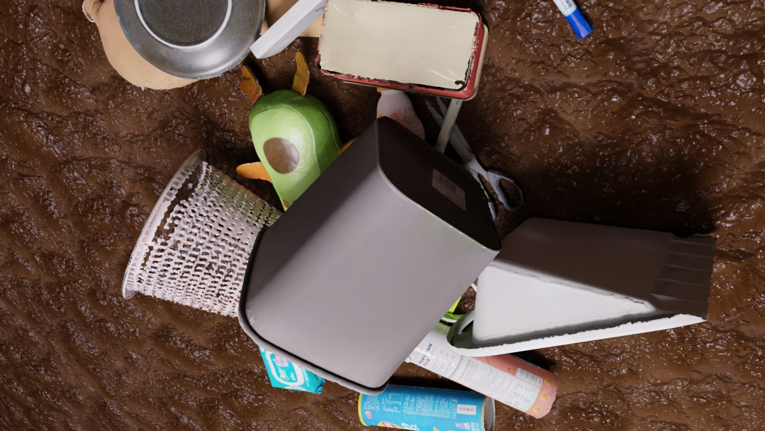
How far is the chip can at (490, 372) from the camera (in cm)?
77.1
